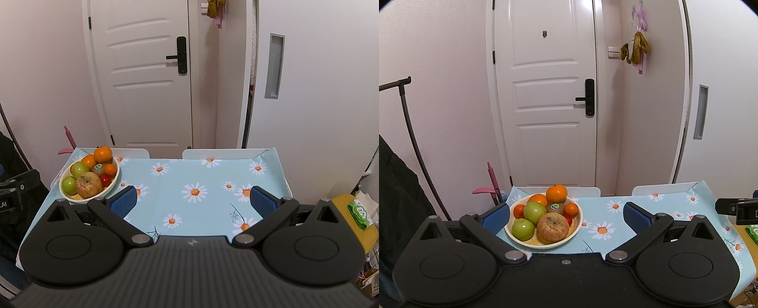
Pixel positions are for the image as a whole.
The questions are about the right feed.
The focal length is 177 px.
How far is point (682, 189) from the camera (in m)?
0.52
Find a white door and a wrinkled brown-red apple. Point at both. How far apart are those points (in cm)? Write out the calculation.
White door: pixel (549, 94), depth ≈ 123.9 cm
Wrinkled brown-red apple: pixel (553, 227), depth ≈ 35.9 cm
Gap across the image ≈ 65.2 cm
Depth gap = 123.9 - 35.9 = 88.0 cm
Distance = √(gap across the image² + depth gap²) = √(65.2² + 88.0²) = 109.5 cm
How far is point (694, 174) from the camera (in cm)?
58.2
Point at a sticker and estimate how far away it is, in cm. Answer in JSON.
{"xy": [554, 207], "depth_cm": 44.8}
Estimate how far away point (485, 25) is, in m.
0.95
